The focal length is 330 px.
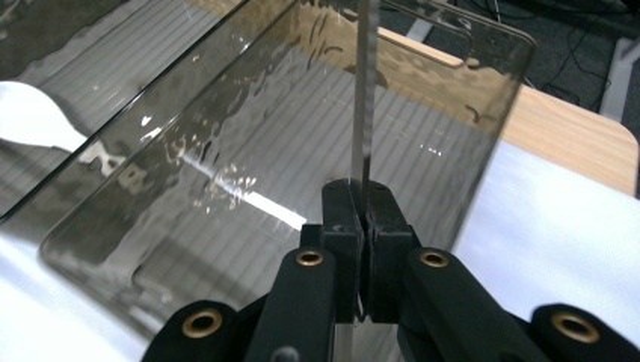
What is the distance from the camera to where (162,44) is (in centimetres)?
29.6

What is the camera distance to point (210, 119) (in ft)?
0.650

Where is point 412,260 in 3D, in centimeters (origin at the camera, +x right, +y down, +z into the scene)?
(2.0, 1.7, 6.9)

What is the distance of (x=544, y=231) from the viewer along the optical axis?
0.230 meters

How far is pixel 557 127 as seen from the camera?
0.948 ft

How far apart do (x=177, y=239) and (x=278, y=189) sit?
75 mm

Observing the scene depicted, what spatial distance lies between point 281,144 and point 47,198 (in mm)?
146

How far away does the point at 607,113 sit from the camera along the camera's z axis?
113.3 cm

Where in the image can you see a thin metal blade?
[364, 113]

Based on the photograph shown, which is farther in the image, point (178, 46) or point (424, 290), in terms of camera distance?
point (178, 46)

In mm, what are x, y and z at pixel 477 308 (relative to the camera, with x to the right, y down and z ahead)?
(27, 22, 56)

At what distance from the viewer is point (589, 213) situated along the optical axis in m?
0.236

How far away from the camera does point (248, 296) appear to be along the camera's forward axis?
0.669ft

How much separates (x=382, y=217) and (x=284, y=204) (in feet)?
0.509

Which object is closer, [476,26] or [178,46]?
[476,26]

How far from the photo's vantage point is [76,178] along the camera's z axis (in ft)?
0.533

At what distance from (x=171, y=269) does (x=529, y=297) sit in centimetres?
23.0

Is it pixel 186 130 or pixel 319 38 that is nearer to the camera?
pixel 186 130
